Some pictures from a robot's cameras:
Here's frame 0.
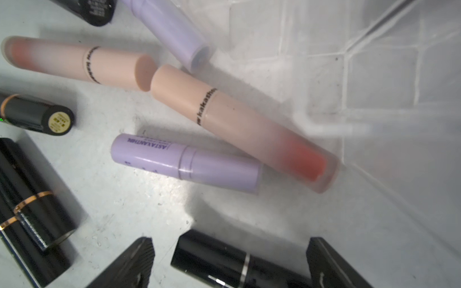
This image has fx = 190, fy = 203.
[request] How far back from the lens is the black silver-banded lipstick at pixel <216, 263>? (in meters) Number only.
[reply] 0.104
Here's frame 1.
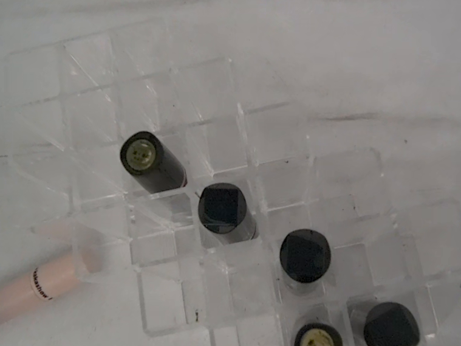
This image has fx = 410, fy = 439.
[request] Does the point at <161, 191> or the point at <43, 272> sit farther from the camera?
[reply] point at <43, 272>
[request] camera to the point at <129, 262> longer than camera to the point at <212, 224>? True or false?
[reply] True
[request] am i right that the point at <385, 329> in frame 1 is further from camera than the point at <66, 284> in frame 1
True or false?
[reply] False
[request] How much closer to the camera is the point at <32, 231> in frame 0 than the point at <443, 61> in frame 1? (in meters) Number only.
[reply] 0.128
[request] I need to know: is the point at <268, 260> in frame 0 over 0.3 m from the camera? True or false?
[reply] False
